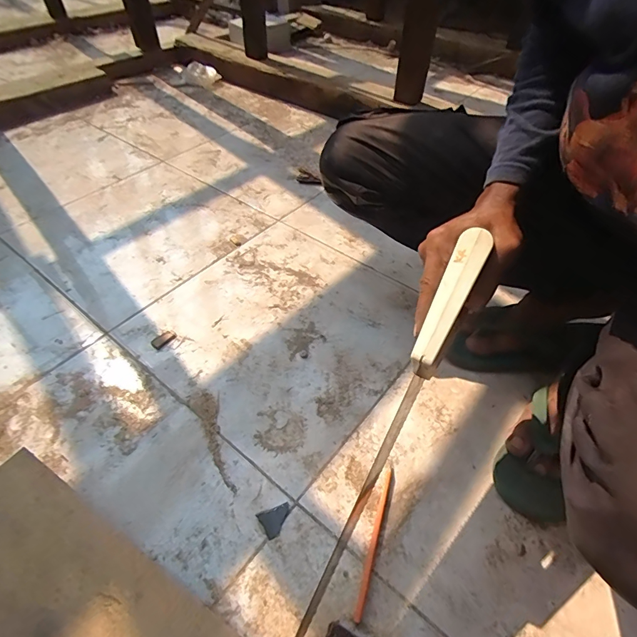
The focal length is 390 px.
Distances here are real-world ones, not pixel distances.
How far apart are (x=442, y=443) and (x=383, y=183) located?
343 mm

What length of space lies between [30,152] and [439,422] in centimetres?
123.8

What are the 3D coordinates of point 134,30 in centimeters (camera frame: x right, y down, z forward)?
(-69.4, -108.9, 148.3)

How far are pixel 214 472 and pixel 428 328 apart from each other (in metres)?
0.328

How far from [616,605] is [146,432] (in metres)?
0.553

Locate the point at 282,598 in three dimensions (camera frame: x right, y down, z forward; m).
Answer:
(-0.037, 0.284, 0.399)

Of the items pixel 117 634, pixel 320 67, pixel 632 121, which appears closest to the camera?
pixel 632 121

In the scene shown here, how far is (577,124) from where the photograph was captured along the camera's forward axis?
24.5 centimetres

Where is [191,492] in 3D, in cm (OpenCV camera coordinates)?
(-15.2, 20.7, 46.8)

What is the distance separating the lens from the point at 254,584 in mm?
408

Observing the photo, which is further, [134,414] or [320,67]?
[320,67]

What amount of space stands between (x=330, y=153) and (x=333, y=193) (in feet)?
0.166

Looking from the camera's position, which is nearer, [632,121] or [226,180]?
[632,121]

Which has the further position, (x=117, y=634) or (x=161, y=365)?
(x=161, y=365)

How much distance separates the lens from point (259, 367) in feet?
1.910

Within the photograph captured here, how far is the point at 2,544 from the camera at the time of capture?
37.5 cm

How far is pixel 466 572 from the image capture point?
0.413 meters

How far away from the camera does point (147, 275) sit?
2.333ft

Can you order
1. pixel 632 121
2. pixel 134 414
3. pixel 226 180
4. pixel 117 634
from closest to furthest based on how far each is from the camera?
pixel 632 121
pixel 117 634
pixel 134 414
pixel 226 180

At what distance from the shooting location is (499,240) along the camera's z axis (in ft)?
1.081

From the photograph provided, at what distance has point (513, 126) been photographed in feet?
1.226

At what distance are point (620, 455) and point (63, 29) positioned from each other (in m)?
2.601

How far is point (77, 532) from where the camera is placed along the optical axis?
0.384 meters
